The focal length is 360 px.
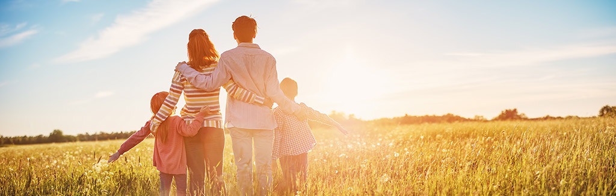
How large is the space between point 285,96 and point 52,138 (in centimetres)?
3365

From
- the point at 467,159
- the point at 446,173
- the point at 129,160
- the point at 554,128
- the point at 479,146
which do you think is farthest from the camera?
the point at 554,128

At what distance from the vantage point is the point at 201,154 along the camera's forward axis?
414 centimetres

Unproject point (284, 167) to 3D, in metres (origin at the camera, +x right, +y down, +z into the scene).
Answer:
(-0.33, 0.97, 5.04)

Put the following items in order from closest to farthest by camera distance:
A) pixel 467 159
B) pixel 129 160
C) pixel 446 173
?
1. pixel 446 173
2. pixel 467 159
3. pixel 129 160

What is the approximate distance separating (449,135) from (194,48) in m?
9.85

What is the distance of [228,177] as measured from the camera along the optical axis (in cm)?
598

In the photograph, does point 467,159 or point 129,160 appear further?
point 129,160

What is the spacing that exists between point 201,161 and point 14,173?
4.44 m

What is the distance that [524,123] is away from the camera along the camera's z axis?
585 inches

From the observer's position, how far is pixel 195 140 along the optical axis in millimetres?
4090

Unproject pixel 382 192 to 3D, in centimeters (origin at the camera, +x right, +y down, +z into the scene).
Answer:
(84, 106, 409)

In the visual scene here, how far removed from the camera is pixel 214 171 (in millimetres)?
4133

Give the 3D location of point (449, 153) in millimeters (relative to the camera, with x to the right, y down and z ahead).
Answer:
(2373, 927, 6074)

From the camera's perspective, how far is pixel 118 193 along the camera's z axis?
5.35m

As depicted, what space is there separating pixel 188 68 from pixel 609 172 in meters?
5.23

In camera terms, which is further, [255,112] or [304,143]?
[304,143]

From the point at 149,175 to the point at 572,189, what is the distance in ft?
19.4

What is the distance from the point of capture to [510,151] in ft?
17.8

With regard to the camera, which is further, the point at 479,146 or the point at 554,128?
the point at 554,128

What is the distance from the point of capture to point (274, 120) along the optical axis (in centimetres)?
436

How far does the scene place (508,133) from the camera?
1071 centimetres

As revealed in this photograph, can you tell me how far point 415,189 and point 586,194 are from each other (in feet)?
5.30
